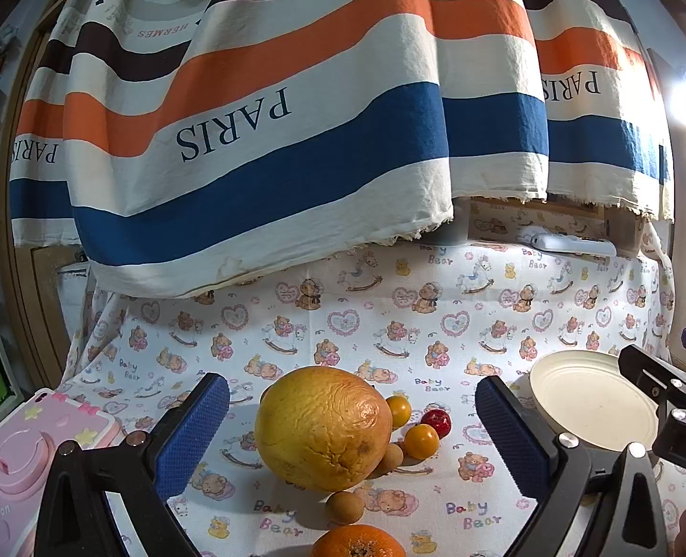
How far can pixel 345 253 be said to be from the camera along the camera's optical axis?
31.1 centimetres

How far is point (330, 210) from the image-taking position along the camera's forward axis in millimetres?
246

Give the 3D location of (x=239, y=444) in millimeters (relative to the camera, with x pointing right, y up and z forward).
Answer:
(-89, -140, 209)

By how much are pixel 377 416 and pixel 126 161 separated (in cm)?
35.6

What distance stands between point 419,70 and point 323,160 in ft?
0.37

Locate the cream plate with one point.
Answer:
[590,402]

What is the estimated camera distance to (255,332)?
334 millimetres

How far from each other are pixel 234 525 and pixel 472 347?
31.2cm

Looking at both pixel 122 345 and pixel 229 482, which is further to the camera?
pixel 122 345

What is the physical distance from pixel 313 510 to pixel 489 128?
1.170 ft

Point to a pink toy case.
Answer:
[14,464]

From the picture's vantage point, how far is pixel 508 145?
22.9 cm

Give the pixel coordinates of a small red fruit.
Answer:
(436, 421)

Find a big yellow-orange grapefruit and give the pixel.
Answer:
[324, 428]

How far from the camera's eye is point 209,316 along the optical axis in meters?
0.33

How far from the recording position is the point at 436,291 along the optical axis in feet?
1.03

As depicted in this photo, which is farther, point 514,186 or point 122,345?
point 122,345

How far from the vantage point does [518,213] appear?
41.2 centimetres

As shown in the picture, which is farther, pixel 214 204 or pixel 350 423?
pixel 214 204

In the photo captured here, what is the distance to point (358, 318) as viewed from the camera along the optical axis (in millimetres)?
327

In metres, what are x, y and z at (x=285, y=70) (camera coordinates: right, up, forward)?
(-0.058, 0.207, 0.232)
